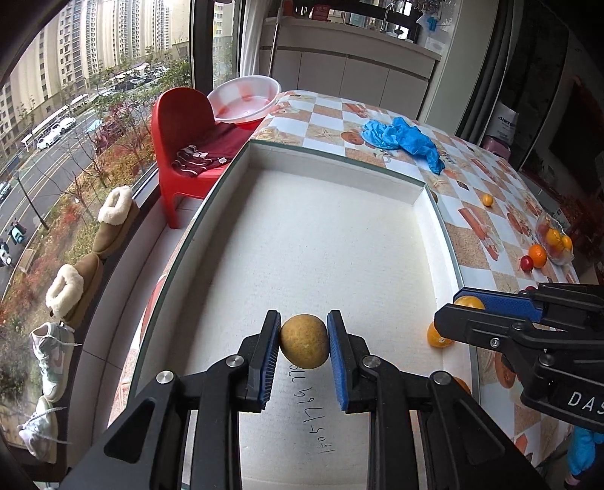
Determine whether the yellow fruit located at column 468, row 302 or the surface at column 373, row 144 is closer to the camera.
the yellow fruit located at column 468, row 302
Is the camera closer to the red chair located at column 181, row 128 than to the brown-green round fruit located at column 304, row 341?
no
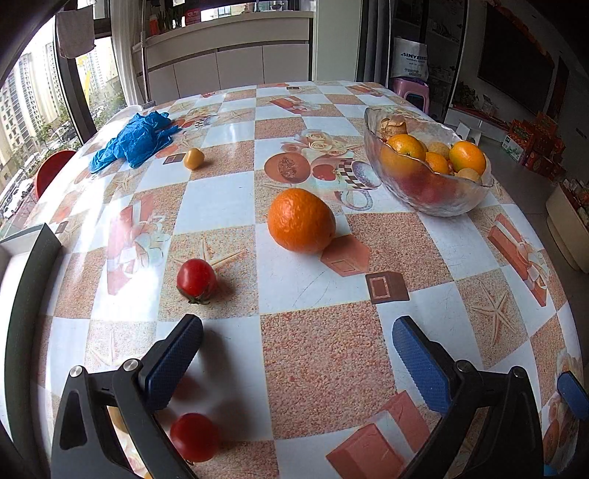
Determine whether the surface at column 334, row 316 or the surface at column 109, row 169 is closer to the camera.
the surface at column 334, row 316
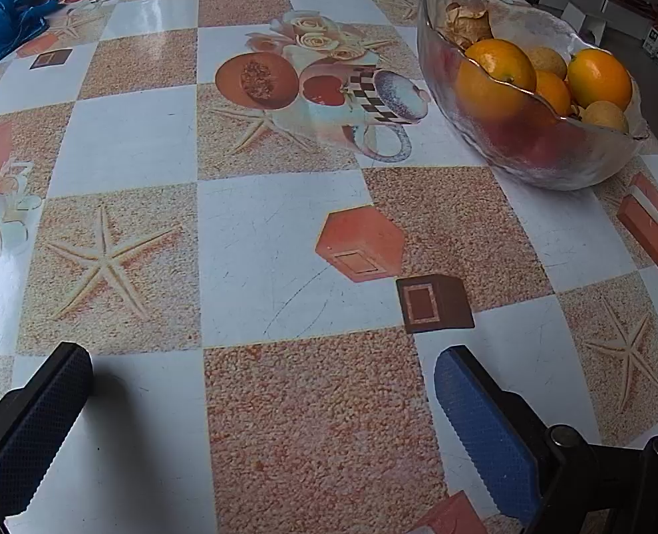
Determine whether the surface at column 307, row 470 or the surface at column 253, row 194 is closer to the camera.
the surface at column 307, row 470
